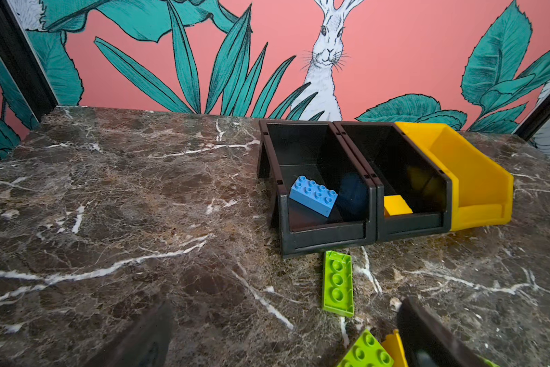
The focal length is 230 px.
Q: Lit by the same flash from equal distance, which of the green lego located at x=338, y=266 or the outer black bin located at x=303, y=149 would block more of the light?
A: the outer black bin
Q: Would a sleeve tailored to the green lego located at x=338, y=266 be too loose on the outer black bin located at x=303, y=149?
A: no
